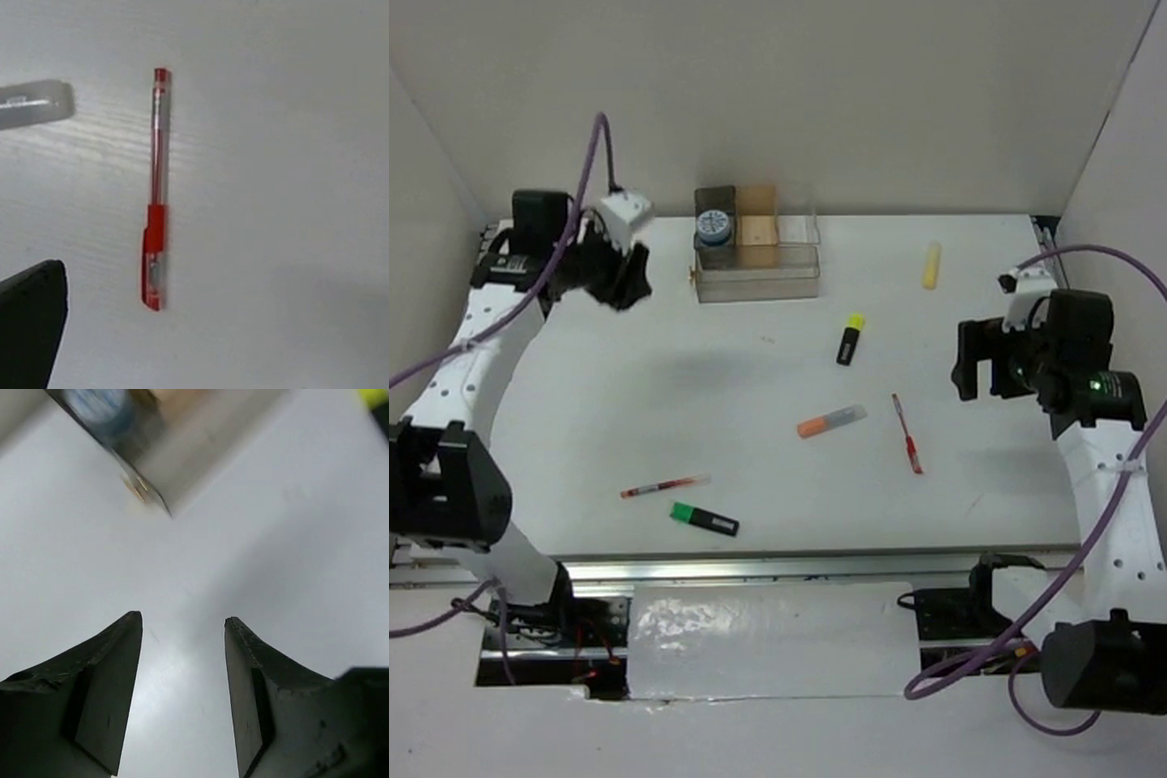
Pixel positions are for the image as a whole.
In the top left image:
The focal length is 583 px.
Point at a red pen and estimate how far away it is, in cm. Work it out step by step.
Location: (159, 191)
Edges: (151, 309), (165, 69)
Size in the image = √((165 − 151)² + (309 − 69)²) = 240 px
Actual size ≈ 14.9 cm
Distance = focal length × actual size ÷ size in the image = 583 × 14.9 ÷ 240 = 36.2 cm
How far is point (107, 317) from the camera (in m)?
0.367
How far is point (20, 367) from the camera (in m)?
0.120
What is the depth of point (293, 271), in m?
0.360
